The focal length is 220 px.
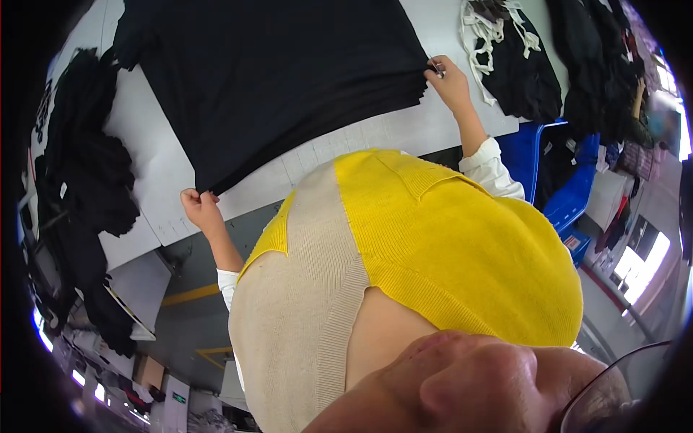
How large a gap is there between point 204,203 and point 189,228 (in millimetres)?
263

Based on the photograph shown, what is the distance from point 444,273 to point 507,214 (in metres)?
0.088

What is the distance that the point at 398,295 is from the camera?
161mm

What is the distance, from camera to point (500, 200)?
0.194 metres

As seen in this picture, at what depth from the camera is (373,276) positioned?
17.6 cm

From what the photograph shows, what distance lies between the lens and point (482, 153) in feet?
1.120

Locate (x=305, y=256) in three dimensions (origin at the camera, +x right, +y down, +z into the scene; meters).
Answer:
(-0.051, 0.045, 0.207)

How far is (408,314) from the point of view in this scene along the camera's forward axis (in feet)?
0.498

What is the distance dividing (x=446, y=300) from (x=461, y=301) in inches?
0.53

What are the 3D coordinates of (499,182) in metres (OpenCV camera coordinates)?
(0.247, -0.048, 0.330)

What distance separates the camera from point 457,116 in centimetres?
35.8

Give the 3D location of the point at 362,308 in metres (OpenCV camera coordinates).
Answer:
(0.003, 0.078, 0.164)

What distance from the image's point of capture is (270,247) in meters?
0.220

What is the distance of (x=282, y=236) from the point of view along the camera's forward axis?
224 millimetres

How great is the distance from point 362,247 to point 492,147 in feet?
1.044

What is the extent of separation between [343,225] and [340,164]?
0.400ft

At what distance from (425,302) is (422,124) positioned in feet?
1.480

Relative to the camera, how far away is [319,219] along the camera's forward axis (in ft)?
0.753
